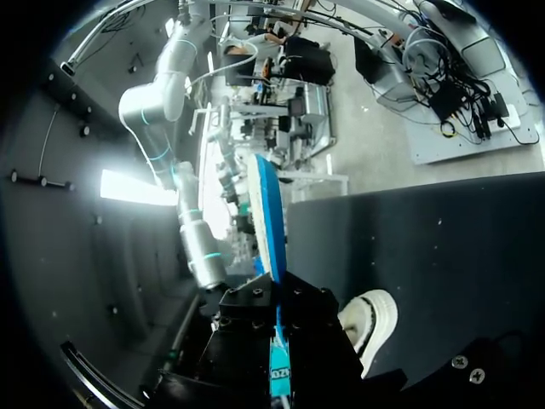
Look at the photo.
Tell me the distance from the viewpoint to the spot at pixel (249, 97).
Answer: 4.00 m
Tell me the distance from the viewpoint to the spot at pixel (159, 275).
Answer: 3.47 m
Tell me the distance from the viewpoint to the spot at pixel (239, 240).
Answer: 5.36 m
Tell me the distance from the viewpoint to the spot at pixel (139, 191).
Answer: 1.74 m
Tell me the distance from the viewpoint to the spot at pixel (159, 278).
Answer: 3.45 m
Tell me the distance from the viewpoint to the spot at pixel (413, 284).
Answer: 0.17 m
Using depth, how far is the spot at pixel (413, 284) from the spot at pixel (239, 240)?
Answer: 5.43 m
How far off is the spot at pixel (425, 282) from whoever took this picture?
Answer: 0.15 m
